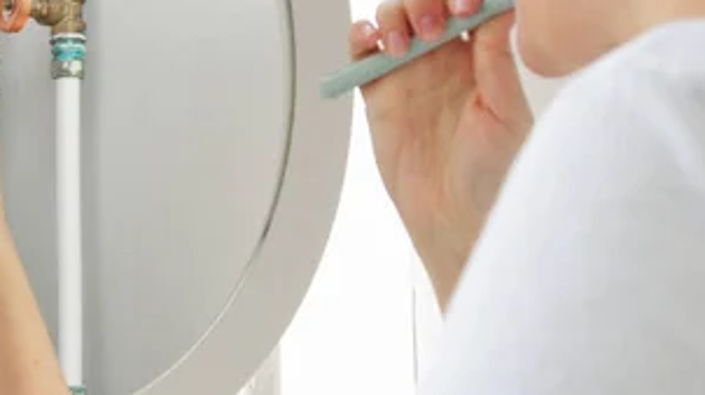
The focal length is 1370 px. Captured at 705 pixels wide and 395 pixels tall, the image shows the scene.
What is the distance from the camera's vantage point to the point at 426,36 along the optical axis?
31.9 inches

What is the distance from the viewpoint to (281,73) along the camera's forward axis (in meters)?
0.93

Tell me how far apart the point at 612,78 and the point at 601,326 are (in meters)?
0.07

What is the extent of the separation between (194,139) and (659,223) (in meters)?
0.62

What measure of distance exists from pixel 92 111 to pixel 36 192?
0.06 m

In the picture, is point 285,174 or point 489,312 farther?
point 285,174

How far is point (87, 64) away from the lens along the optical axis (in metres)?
0.82

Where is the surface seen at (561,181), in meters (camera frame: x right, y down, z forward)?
(0.05, 0.00, 0.31)

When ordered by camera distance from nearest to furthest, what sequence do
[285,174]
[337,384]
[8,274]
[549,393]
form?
1. [549,393]
2. [8,274]
3. [285,174]
4. [337,384]

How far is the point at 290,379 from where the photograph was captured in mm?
1310

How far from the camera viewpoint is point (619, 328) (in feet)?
0.93

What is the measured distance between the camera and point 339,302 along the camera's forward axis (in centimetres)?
137

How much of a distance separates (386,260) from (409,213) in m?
0.55

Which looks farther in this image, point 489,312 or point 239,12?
point 239,12

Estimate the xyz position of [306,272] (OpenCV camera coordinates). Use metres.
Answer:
(-0.03, 0.05, 0.94)

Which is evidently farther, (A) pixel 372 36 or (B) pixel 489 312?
(A) pixel 372 36

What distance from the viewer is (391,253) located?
56.4 inches

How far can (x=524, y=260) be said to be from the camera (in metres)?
0.30

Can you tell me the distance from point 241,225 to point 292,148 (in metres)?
0.07

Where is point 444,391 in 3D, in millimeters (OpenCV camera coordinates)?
(20, 42, 300)

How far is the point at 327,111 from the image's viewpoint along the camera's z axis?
0.94 metres

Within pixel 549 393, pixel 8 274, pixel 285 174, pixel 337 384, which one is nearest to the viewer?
pixel 549 393

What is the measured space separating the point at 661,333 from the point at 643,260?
0.02 meters
